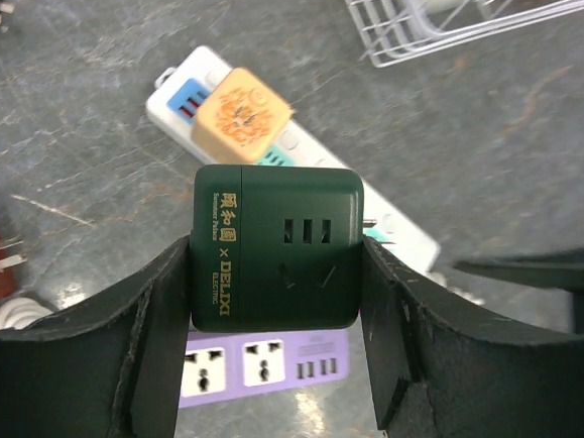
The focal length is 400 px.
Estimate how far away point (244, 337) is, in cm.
32.0
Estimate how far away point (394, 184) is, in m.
0.423
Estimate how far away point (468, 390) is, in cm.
6.2
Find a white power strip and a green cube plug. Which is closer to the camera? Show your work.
White power strip: at (182, 105), depth: about 33.4 cm
Green cube plug: at (277, 246), depth: about 13.2 cm
Comparison: 13.2 < 33.4
Closer: green cube plug
